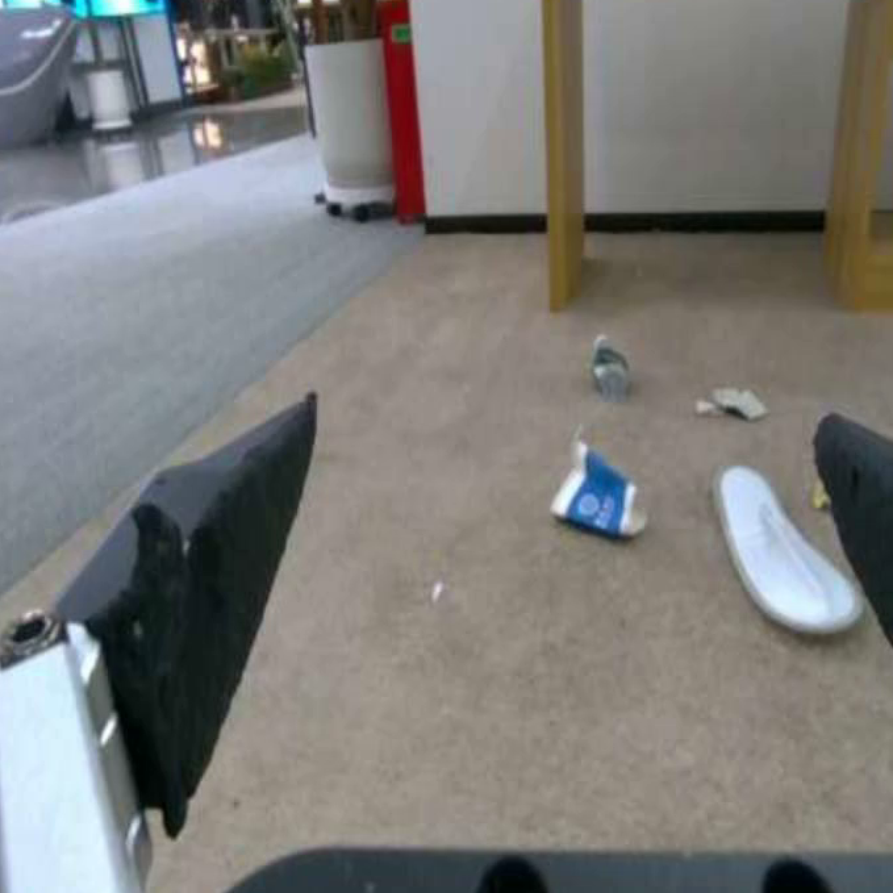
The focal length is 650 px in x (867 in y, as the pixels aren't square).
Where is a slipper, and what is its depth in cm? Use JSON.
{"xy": [792, 580], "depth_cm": 71.2}
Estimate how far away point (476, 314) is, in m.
1.54
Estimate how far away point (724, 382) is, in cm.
117.2
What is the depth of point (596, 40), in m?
1.90
